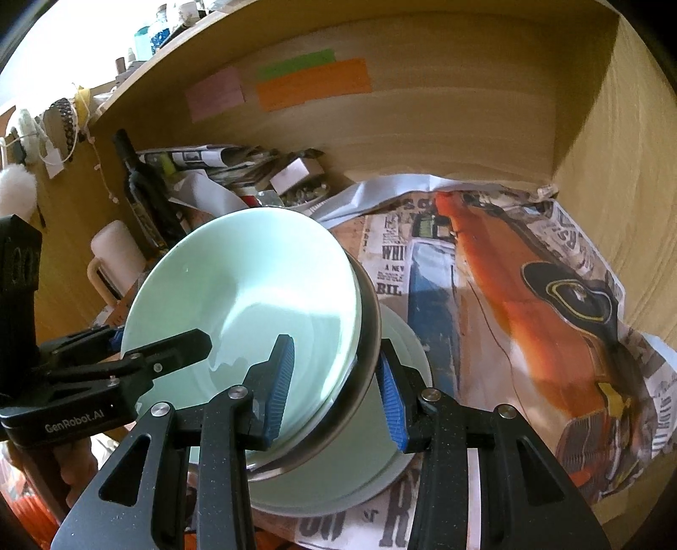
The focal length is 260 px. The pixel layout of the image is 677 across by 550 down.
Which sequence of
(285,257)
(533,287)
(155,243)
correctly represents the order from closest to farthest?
(285,257), (533,287), (155,243)

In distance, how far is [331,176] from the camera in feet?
1.53

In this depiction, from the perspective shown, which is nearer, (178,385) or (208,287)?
(178,385)

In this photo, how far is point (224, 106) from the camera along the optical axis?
1.343 feet

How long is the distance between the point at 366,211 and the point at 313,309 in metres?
0.30

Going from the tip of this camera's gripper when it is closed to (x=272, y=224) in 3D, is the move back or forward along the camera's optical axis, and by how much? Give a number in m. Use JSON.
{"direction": "forward", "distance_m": 0.025}

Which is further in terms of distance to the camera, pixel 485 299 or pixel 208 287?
pixel 485 299

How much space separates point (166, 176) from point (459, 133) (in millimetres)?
501

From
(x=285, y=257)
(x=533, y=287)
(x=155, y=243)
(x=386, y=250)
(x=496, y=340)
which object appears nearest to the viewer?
(x=285, y=257)

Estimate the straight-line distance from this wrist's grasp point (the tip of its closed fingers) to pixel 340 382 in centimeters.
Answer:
3.6

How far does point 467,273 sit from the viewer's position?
276 millimetres

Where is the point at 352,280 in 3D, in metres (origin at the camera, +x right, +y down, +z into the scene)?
(0.010, 0.000, 0.114)

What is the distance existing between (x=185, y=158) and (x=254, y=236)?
0.34 metres

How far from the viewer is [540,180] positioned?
1.059ft

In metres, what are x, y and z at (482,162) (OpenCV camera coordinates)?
(0.257, -0.199, 0.354)

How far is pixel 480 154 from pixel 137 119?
686 millimetres

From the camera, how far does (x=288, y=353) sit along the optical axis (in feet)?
0.36

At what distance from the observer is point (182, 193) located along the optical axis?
372 mm

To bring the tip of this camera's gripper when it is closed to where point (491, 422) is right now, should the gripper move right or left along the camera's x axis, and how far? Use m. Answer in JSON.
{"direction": "right", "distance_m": 0.051}

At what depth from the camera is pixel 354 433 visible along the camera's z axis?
0.481 feet

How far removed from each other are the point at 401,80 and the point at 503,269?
31.8cm

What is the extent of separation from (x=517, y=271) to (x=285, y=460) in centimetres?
30.5

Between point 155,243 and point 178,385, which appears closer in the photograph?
point 178,385

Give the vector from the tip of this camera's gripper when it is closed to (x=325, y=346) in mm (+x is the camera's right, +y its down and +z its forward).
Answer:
(-4, 0, 11)

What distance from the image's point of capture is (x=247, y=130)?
0.44 metres

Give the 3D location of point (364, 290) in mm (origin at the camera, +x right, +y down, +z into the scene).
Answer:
(16, 5, 124)

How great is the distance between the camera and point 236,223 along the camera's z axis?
15.9cm
